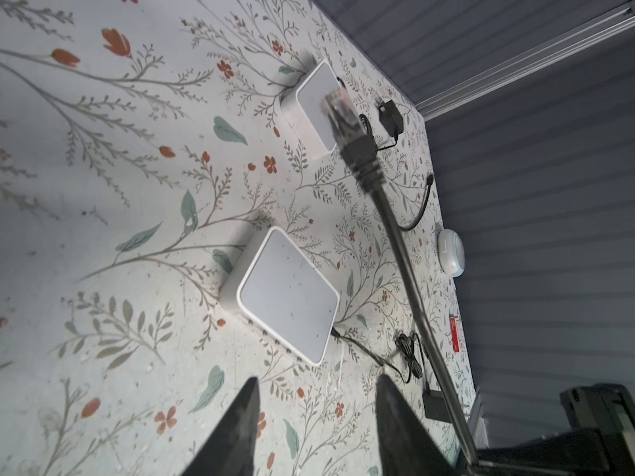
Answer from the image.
* **the surface at <14, 123> camera distance (cm):** 12.4
* **closest to lens, the surface at <147, 69> or the surface at <121, 458>:** surface at <121, 458>
* **lens-to-surface at <163, 261> distance (cm):** 16.5
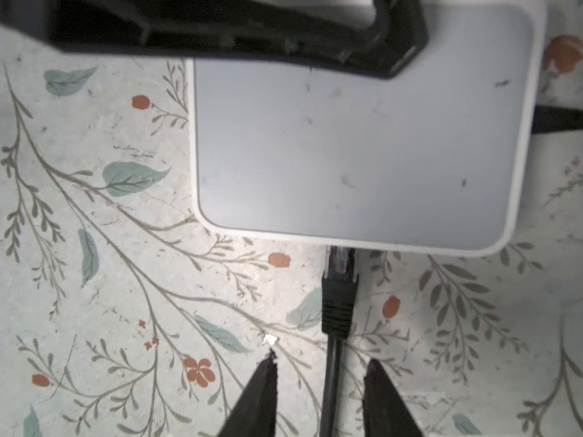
* **the surface at <510, 373> camera distance (cm):** 11.4
* **closest to lens, the surface at <513, 272> or the surface at <284, 403>:** surface at <513, 272>
* **lens-to-surface at <517, 293> distance (cm):** 10.7
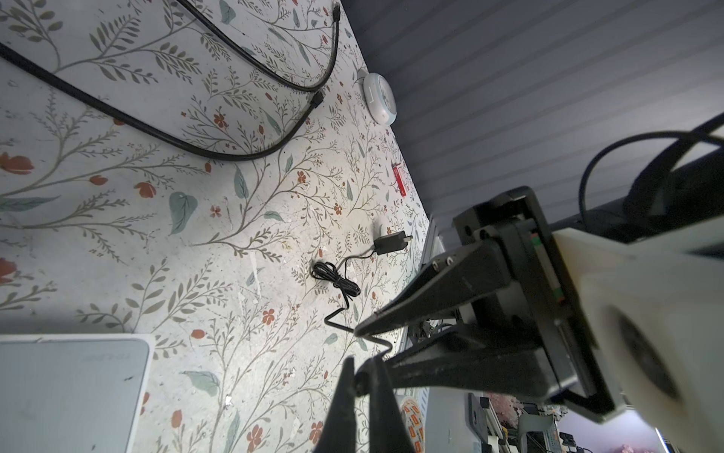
* **the surface at <225, 359> camera distance (cm):** 20.2
* **closest to lens, the surface at <174, 226> or the surface at <538, 241>:** surface at <538, 241>
* **lens-to-surface at <367, 149> distance (cm):** 51.1
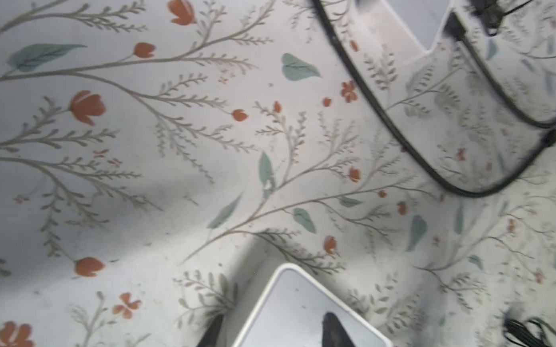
* **the surface at <462, 176> camera distance (cm):** 26.6
* **closest to lens, the surface at <65, 304> or the surface at <461, 225>:** surface at <65, 304>
* **lens-to-surface at <211, 220> distance (cm):** 15.8
